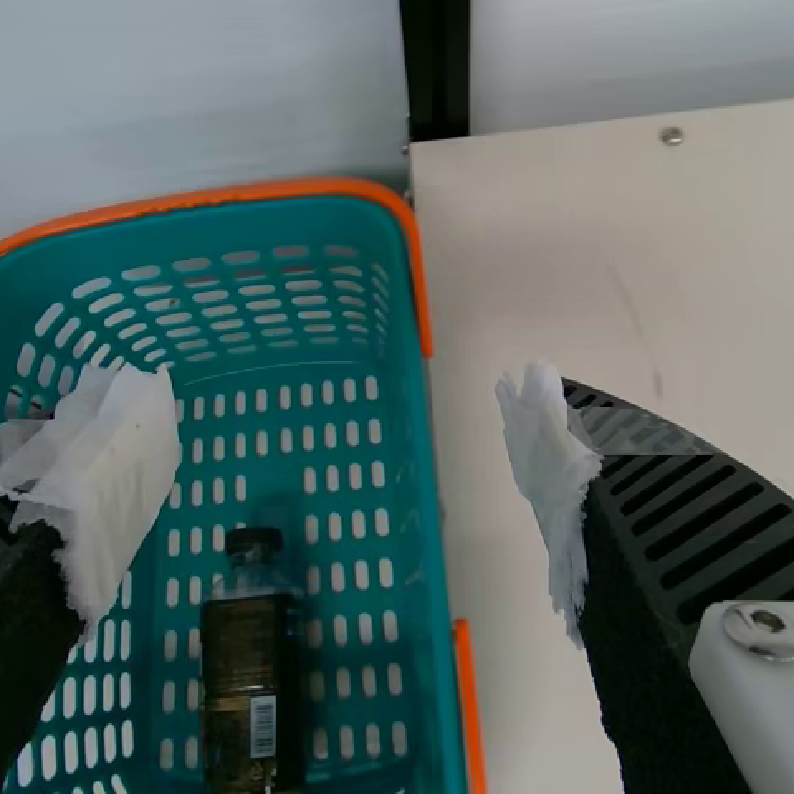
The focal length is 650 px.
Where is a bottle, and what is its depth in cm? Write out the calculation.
Location: (252, 670)
Endpoints: (202, 661), (300, 660)
Span in pixels = sqrt((300 - 202)^2 + (661 - 660)^2) = 98 px
Real span ≈ 6.2 cm
Distance from the camera = focal length * real span / span in pixels = 650 * 6.2 / 98 = 41.1 cm
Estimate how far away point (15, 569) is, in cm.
8.4
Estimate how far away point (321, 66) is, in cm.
44.9
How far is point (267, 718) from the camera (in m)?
0.388
